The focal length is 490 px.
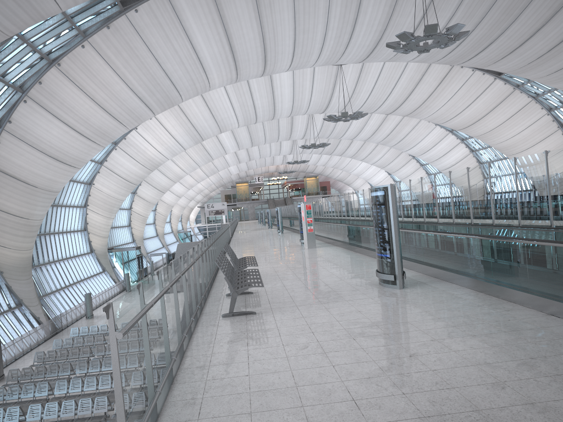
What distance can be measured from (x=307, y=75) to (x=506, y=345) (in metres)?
42.0

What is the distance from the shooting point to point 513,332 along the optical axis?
5.40 metres

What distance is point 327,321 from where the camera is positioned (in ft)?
22.0

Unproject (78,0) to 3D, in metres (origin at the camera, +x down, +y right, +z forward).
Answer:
(-7.54, -7.26, 17.48)

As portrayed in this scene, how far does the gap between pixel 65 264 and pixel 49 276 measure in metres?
4.66

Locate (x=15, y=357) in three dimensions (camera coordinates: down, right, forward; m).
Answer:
(7.78, -14.06, 25.78)

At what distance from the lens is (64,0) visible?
53.9 ft

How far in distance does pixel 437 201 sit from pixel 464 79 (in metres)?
37.5

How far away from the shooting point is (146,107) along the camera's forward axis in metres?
31.2

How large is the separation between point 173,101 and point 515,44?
75.4 ft

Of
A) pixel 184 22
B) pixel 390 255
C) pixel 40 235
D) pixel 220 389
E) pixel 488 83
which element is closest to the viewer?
pixel 220 389

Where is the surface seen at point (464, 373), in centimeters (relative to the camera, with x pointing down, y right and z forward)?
(143, 162, 430)

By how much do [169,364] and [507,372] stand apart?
3276 mm

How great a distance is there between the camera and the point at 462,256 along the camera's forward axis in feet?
28.1

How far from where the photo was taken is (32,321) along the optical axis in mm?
30644

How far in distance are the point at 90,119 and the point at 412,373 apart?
28.4 meters

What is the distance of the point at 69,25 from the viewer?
22.8m

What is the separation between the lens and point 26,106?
26.0 meters

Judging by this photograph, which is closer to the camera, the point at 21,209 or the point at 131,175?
the point at 21,209

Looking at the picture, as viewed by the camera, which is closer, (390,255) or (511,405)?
(511,405)

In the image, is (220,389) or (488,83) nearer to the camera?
(220,389)

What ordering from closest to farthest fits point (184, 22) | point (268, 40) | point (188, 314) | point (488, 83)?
point (188, 314), point (184, 22), point (268, 40), point (488, 83)

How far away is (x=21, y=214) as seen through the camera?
29882 mm
